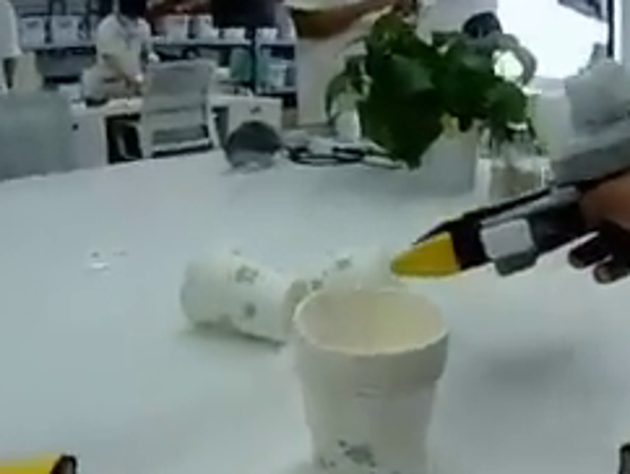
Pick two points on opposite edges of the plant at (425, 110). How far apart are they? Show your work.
Real span ~ 22.4 cm
Opposite edges: (396, 155), (470, 45)
Apparent span = sqrt((470 - 396)**2 + (155 - 45)**2) = 133 px
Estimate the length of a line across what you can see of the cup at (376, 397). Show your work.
Real span ~ 5.9 cm
Opposite edges: (303, 397), (433, 397)
Apparent span = 433 - 303 = 130 px
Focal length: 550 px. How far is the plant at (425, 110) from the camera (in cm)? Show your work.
Depth = focal length * real span / apparent span = 550 * 22.4 / 133 = 92.6 cm
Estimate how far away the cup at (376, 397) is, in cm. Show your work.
Depth = focal length * real span / apparent span = 550 * 5.9 / 130 = 25.0 cm
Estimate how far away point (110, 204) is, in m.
0.852
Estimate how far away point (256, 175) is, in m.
1.092
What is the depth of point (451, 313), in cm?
48.7
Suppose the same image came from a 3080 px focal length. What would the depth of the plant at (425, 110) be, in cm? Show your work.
Depth = focal length * real span / apparent span = 3080 * 22.4 / 133 = 518.7 cm
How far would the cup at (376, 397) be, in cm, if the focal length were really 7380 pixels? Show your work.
Depth = focal length * real span / apparent span = 7380 * 5.9 / 130 = 334.9 cm
